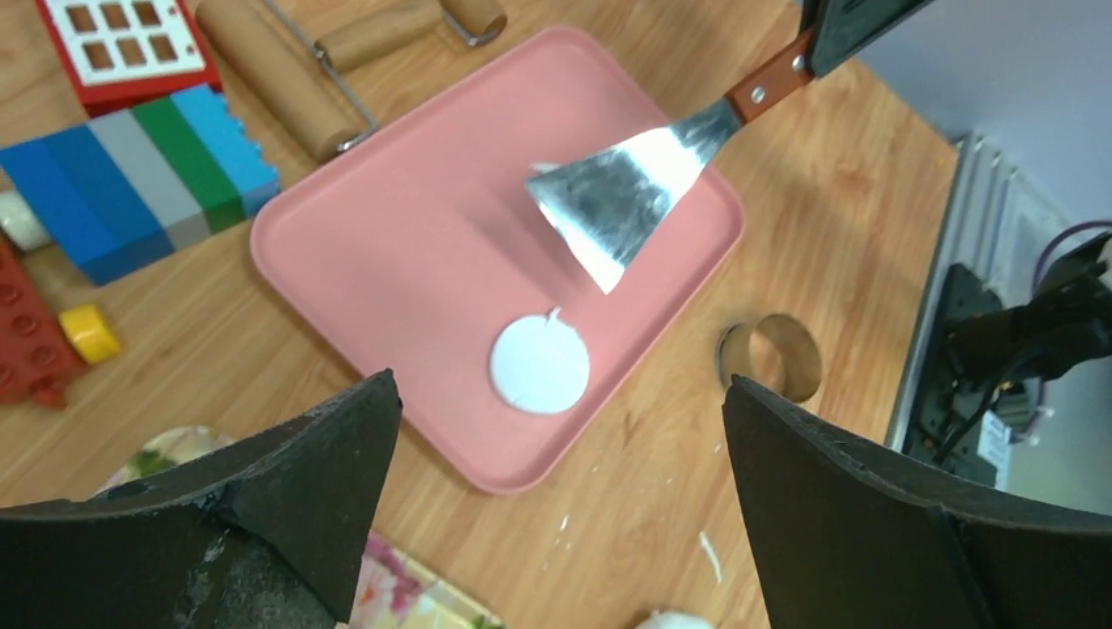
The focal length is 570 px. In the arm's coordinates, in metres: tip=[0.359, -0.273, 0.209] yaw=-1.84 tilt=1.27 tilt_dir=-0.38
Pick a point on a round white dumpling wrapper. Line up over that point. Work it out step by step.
Round white dumpling wrapper: at (538, 354)
Spot straight below the gripper: (444, 462)
Error right in the picture ≈ 0.054 m
Error up in the picture ≈ 0.070 m
Picture right, in the arm's axes = (cos(yaw), sin(yaw)) = (cos(-1.84), sin(-1.84)) = (-0.266, -0.964)
Picture up, in the arm's axes = (-sin(yaw), cos(yaw)) = (0.964, -0.266)
Move = error right × picture right + error up × picture up = 0.054 × (-0.266, -0.964) + 0.070 × (0.964, -0.266) = (0.053, -0.071) m
New position = tip + move = (0.359, -0.273) + (0.053, -0.071) = (0.412, -0.344) m
Distance to move = √(0.053² + (-0.071)²) = 0.089 m
Lined up to begin with (within 0.02 m)? 0.089 ≥ 0.02, so no
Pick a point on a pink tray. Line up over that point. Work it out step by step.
Pink tray: at (411, 252)
Spot straight below the gripper: (444, 462)
Error right in the picture ≈ -0.030 m
Error up in the picture ≈ 0.125 m
Picture right, in the arm's axes = (cos(yaw), sin(yaw)) = (cos(-1.84), sin(-1.84)) = (-0.266, -0.964)
Picture up, in the arm's axes = (-sin(yaw), cos(yaw)) = (0.964, -0.266)
Move = error right × picture right + error up × picture up = -0.030 × (-0.266, -0.964) + 0.125 × (0.964, -0.266) = (0.128, -0.004) m
New position = tip + move = (0.359, -0.273) + (0.128, -0.004) = (0.487, -0.277) m
Distance to move = √(0.128² + (-0.004)²) = 0.128 m
Lined up to begin with (within 0.02 m)? 0.128 ≥ 0.02, so no
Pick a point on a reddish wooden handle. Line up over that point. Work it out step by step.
Reddish wooden handle: at (782, 75)
Spot straight below the gripper: (444, 462)
Error right in the picture ≈ 0.155 m
Error up in the picture ≈ 0.213 m
Picture right, in the arm's axes = (cos(yaw), sin(yaw)) = (cos(-1.84), sin(-1.84)) = (-0.266, -0.964)
Picture up, in the arm's axes = (-sin(yaw), cos(yaw)) = (0.964, -0.266)
Move = error right × picture right + error up × picture up = 0.155 × (-0.266, -0.964) + 0.213 × (0.964, -0.266) = (0.164, -0.206) m
New position = tip + move = (0.359, -0.273) + (0.164, -0.206) = (0.523, -0.479) m
Distance to move = √(0.164² + (-0.206)²) = 0.263 m
Lined up to begin with (within 0.02 m)? 0.263 ≥ 0.02, so no
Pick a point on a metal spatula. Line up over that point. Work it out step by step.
Metal spatula: at (607, 197)
Spot straight below the gripper: (444, 462)
Error right in the picture ≈ 0.073 m
Error up in the picture ≈ 0.149 m
Picture right, in the arm's axes = (cos(yaw), sin(yaw)) = (cos(-1.84), sin(-1.84)) = (-0.266, -0.964)
Picture up, in the arm's axes = (-sin(yaw), cos(yaw)) = (0.964, -0.266)
Move = error right × picture right + error up × picture up = 0.073 × (-0.266, -0.964) + 0.149 × (0.964, -0.266) = (0.124, -0.110) m
New position = tip + move = (0.359, -0.273) + (0.124, -0.110) = (0.483, -0.383) m
Distance to move = √(0.124² + (-0.110)²) = 0.166 m
Lined up to begin with (within 0.02 m)? 0.166 ≥ 0.02, so no
